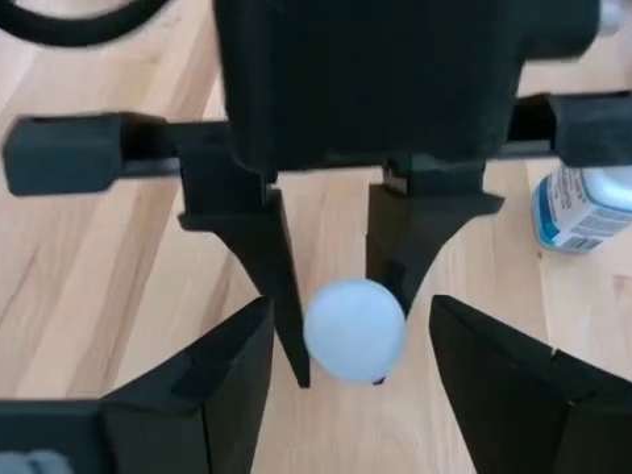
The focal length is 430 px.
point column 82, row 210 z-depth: 10.4 inches
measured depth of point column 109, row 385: 8.6 inches
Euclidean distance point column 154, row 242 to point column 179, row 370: 8.2 inches
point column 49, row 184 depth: 4.3 inches
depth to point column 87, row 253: 9.9 inches
